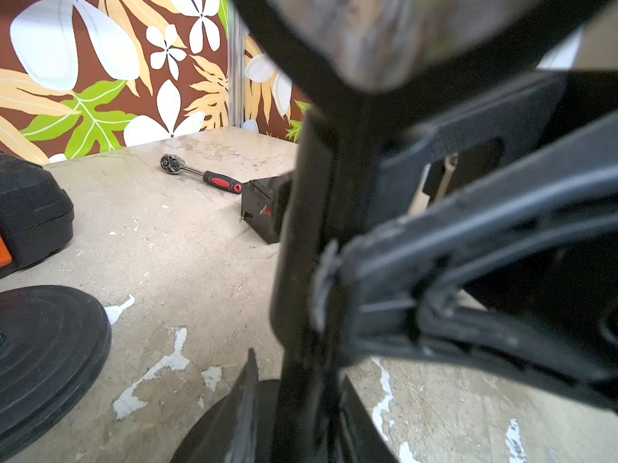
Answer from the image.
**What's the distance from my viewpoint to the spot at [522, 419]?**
The camera is separated from the spot at [522, 419] by 18.9 cm.

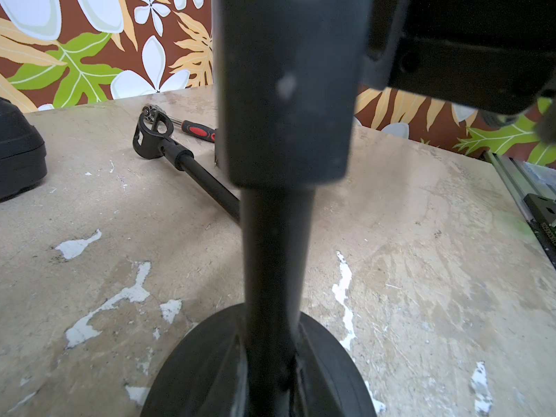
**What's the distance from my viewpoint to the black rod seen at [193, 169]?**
The camera is separated from the black rod seen at [193, 169] by 24.5 cm.

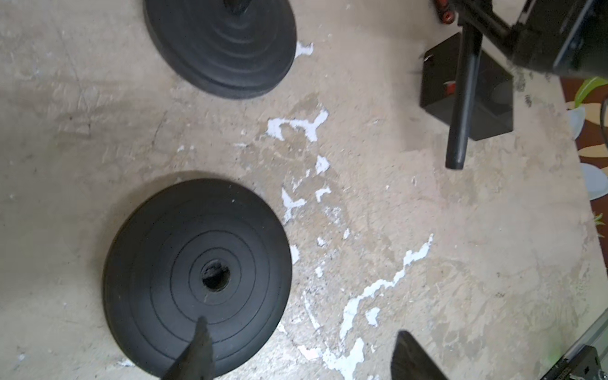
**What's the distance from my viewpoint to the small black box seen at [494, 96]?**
The camera is separated from the small black box seen at [494, 96] by 32.1 cm.

